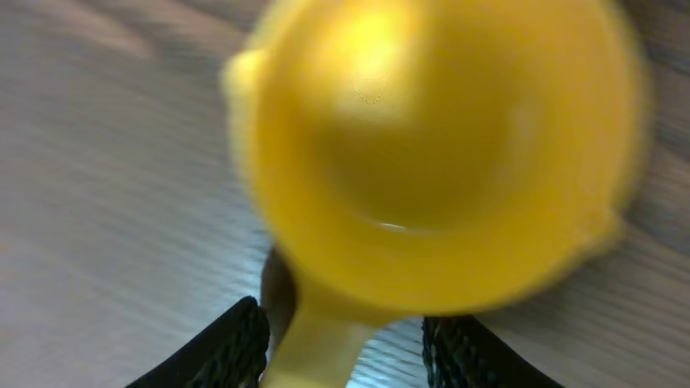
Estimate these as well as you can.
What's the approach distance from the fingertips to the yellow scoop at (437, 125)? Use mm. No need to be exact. 13
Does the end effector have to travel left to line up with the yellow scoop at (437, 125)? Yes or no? No.
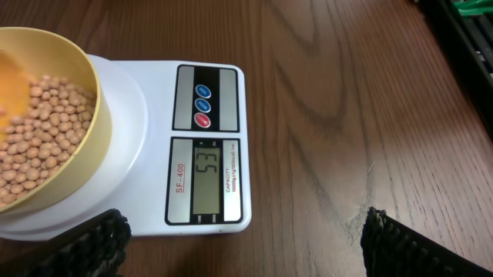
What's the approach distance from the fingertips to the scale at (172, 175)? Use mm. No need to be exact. 86
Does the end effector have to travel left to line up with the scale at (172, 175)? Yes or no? Yes.
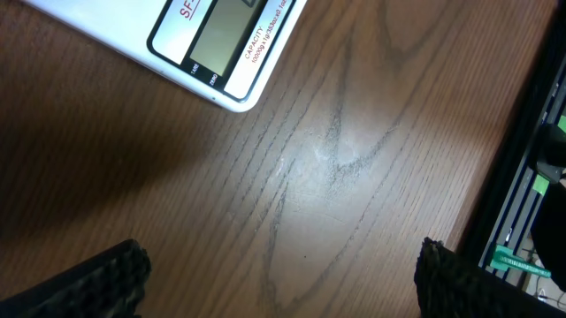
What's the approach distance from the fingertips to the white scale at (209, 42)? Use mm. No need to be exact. 85
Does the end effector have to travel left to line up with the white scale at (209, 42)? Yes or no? Yes.
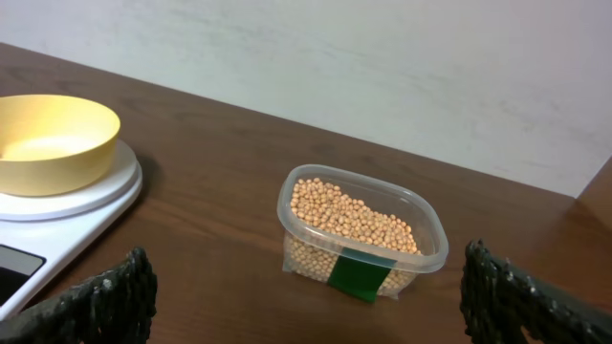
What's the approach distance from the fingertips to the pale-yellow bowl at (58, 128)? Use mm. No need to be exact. 224
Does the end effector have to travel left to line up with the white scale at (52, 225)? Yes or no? Yes.
